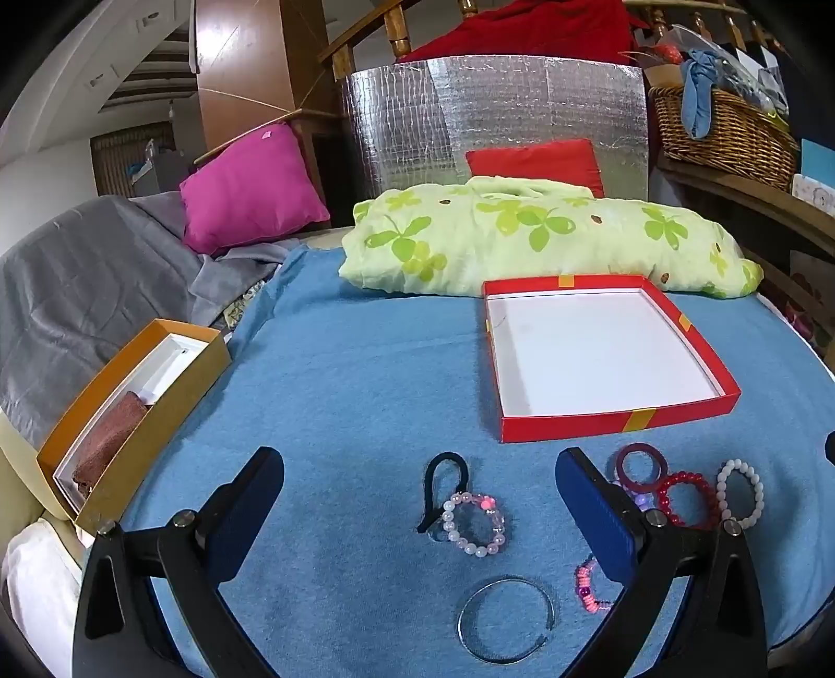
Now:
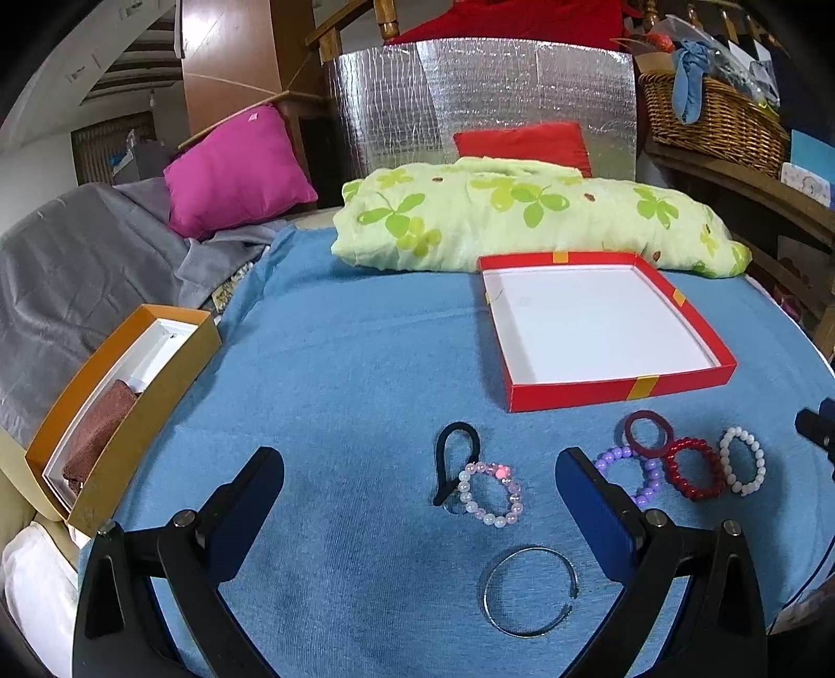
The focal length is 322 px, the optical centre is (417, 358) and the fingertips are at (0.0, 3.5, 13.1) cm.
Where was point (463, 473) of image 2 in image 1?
[447, 503]
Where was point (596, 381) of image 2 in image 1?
[591, 414]
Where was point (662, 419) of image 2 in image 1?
[657, 452]
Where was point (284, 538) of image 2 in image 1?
[276, 554]
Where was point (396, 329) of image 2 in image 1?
[396, 356]
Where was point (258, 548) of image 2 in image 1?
[252, 563]
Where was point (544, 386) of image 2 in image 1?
[536, 418]
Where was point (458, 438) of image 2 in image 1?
[447, 468]
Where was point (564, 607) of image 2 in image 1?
[539, 638]
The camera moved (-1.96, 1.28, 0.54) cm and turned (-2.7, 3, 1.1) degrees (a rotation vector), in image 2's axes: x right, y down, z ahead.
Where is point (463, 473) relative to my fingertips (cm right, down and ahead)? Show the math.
In image 1: (447, 503)
Lens distortion: small
Corrected for the turn = (447, 503) rotated by (2.7, -3, -1.1) degrees = (432, 484)
Disparity in x = 432 - 463 = -31 px
Pixels from centre = 432 - 417 = 15 px
Depth = (focal length * move right - pixels from centre * move ahead) / disparity = (322 * (-1.96) - 15 * 0.54) / (-31) = (-631.12 - 8.1) / (-31) = -639.22 / (-31) = 20.6 cm
Right of the camera: about 3.1 cm
Down from the camera: about 7.8 cm
Offset = (right, down, depth) - fingertips = (3.1, 7.8, 20.6) - (0.0, 3.5, 13.1) = (3.1, 4.3, 7.5) cm
If I closed now, would that point be between the fingertips? no
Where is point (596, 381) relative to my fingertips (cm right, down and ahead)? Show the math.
In image 1: (591, 414)
Lens distortion: too large to triangulate
Depth by eye: about 23.1 cm
Right of the camera: about 14.6 cm
Down from the camera: about 1.9 cm
Offset = (right, down, depth) - fingertips = (14.6, 1.9, 23.1) - (0.0, 3.5, 13.1) = (14.6, -1.6, 10.0) cm
If I closed now, would that point be between the fingertips? no
